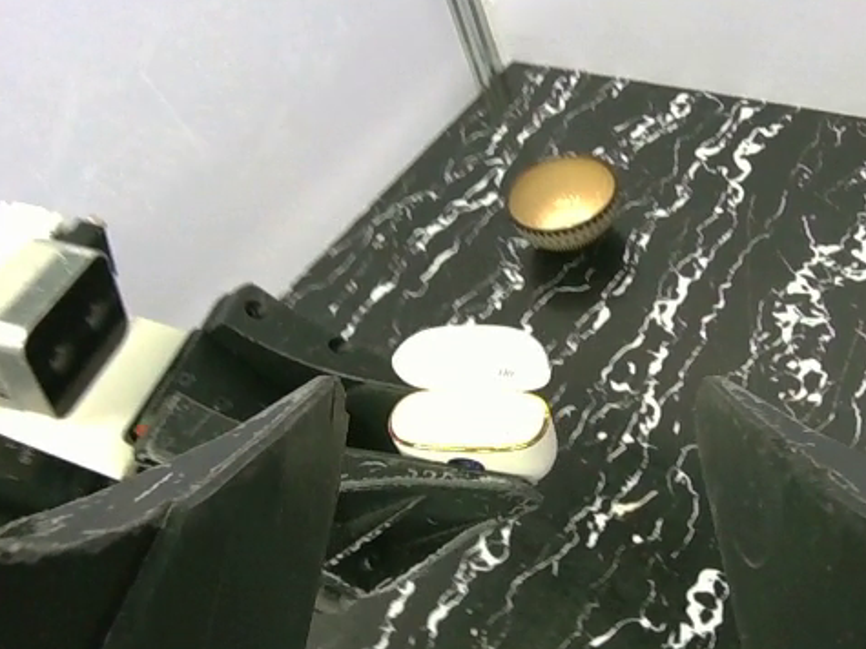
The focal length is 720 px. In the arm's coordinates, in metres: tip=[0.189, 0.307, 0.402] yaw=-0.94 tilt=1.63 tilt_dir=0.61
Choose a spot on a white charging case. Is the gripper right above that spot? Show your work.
White charging case: at (476, 416)
Spot straight below the gripper: below the picture
Offset right in the picture ~ -0.032 m
Offset up in the picture ~ 0.041 m
Picture right, in the arm's axes = (cos(yaw), sin(yaw)) = (cos(-0.94), sin(-0.94)) = (0.590, -0.808)
Picture up, in the arm's axes = (-sin(yaw), cos(yaw)) = (0.808, 0.590)
Move = offset right * picture right + offset up * picture up = -0.032 * (0.590, -0.808) + 0.041 * (0.808, 0.590) = (0.014, 0.050) m
Target = tip + move = (0.189, 0.307) + (0.014, 0.050) = (0.203, 0.357) m
Length of the move = sqrt(0.014**2 + 0.050**2) = 0.052 m
Lined up (within 0.02 m)? 0.052 >= 0.02, so no
